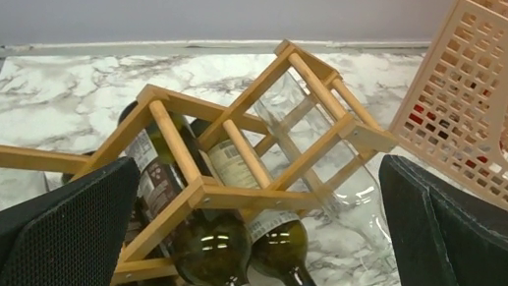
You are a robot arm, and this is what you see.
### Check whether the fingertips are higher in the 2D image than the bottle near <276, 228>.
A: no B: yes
B: yes

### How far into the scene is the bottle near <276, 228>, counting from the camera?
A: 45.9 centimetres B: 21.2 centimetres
A: 45.9 centimetres

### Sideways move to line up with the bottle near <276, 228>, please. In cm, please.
Right 0.6 centimetres.

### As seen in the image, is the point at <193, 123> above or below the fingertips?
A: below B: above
B: above

